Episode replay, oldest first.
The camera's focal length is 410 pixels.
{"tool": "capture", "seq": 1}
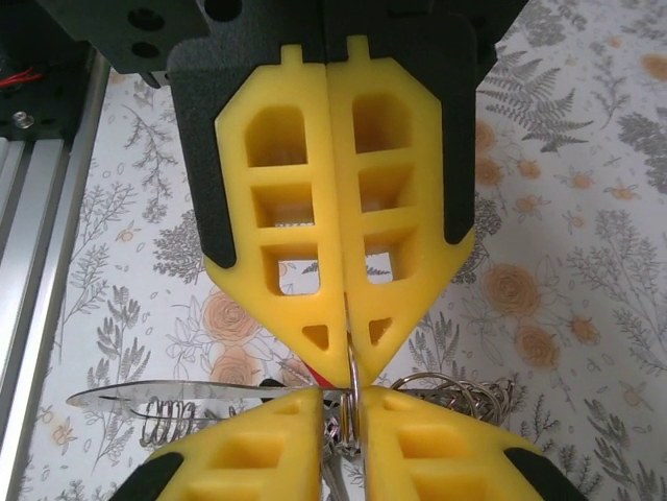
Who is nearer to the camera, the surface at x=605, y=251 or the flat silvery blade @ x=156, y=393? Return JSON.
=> {"result": "flat silvery blade @ x=156, y=393"}
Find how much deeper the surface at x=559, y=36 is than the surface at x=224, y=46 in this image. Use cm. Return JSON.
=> {"result_cm": 36.4}
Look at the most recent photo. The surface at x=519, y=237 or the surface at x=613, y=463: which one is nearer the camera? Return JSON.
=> {"result": "surface at x=613, y=463"}
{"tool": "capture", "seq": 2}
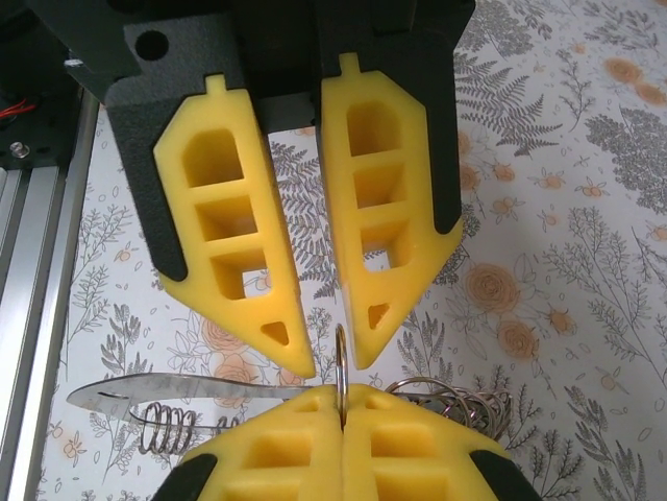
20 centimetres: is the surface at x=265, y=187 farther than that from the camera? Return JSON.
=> {"result": false}
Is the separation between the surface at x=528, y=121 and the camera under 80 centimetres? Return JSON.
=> {"result": true}
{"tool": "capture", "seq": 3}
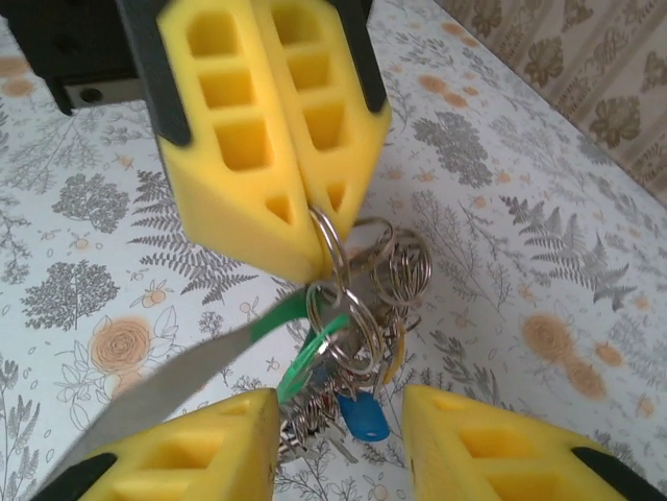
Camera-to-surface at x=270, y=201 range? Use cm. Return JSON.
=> {"result_cm": 8.3}
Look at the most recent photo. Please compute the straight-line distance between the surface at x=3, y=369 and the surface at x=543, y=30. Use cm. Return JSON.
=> {"result_cm": 73.5}
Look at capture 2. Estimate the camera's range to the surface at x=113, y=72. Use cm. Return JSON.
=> {"result_cm": 8.9}
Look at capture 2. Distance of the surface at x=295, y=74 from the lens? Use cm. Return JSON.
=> {"result_cm": 10.8}
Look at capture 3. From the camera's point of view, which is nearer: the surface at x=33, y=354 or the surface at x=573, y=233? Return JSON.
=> {"result": "surface at x=33, y=354"}
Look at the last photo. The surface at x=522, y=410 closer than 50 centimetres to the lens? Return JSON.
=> {"result": true}
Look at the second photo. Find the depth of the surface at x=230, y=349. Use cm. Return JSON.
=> {"result_cm": 27.7}
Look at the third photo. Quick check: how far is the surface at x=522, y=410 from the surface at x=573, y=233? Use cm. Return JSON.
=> {"result_cm": 21.7}
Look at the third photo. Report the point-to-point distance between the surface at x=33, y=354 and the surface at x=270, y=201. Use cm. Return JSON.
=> {"result_cm": 28.3}
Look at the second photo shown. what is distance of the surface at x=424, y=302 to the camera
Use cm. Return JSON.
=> {"result_cm": 30.0}
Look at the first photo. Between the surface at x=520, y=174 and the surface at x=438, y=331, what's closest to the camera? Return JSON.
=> {"result": "surface at x=438, y=331"}
